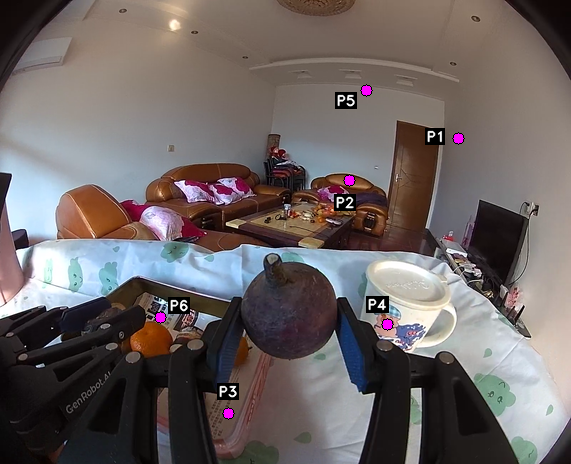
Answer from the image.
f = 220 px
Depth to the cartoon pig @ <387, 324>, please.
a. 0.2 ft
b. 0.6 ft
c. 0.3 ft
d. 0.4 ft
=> b
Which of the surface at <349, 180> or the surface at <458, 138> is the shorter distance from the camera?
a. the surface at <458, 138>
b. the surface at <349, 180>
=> a
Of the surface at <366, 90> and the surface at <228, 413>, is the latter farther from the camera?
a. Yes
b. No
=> b
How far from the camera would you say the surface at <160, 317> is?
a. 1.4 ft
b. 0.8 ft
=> b
